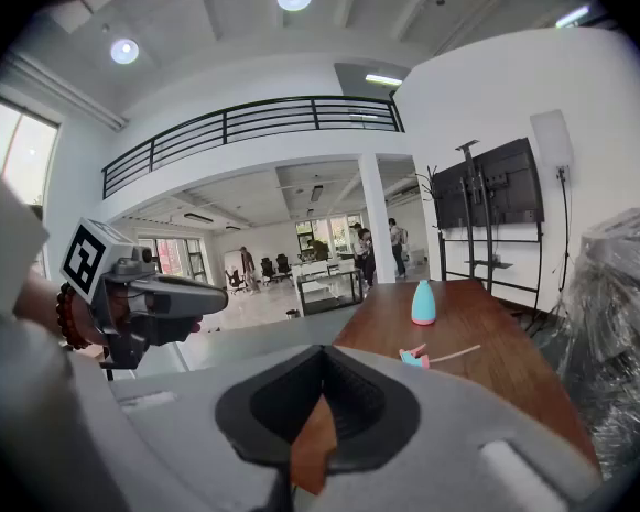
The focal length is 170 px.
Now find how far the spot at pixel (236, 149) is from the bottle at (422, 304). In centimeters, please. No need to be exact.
275 cm
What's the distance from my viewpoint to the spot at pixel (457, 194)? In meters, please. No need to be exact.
1.35 m
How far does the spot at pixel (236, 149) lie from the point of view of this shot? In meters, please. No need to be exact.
2.02 m
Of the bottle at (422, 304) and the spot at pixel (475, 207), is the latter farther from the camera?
Yes
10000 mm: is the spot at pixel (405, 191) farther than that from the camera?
No
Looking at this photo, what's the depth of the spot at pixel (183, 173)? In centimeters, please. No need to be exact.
194 cm
